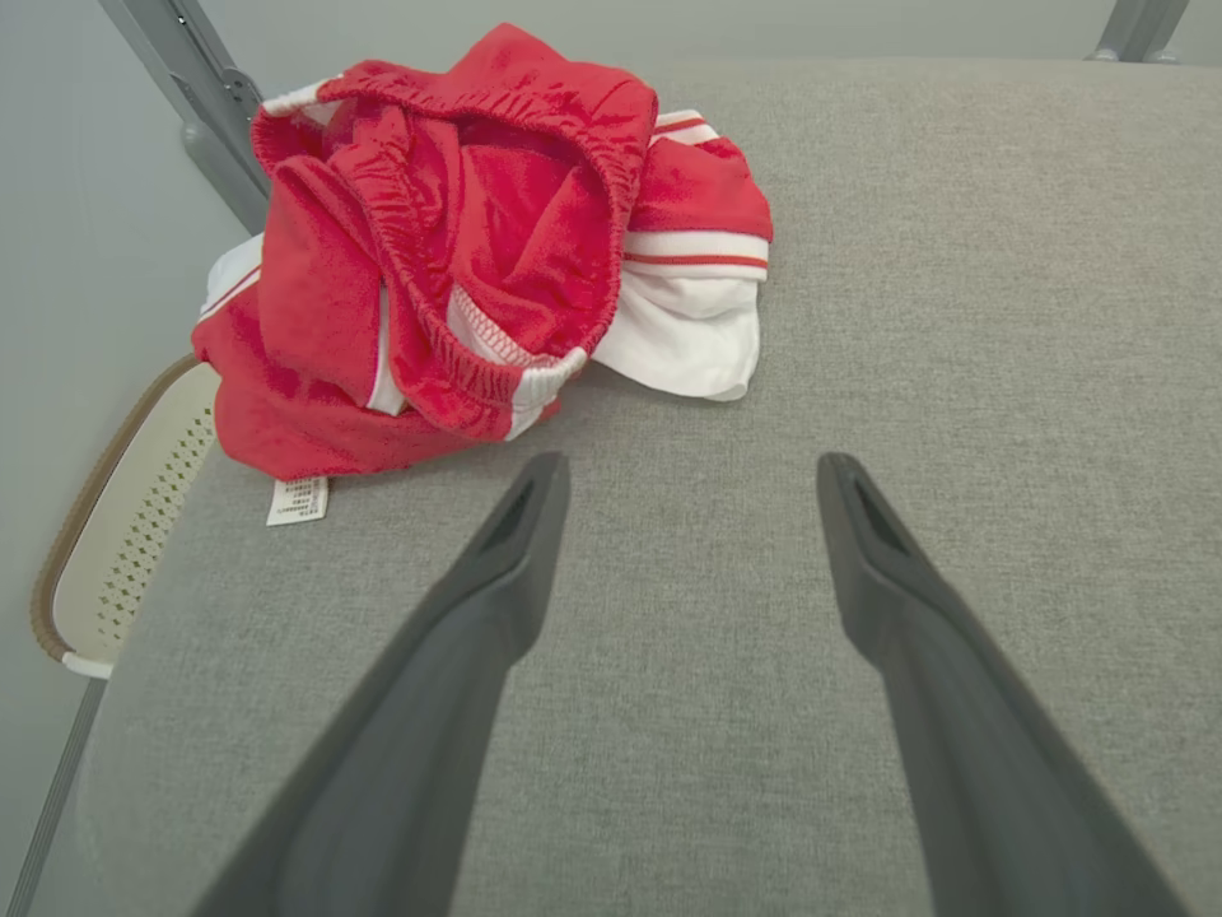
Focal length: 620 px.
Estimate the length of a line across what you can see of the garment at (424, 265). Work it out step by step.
True span ≈ 23.8 cm
Edge pixels: (193, 332), (751, 173)
Span in pixels = √((751 − 193)² + (332 − 173)²) = 580 px
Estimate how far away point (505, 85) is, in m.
0.23
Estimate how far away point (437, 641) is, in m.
0.07
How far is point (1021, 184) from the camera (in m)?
0.30
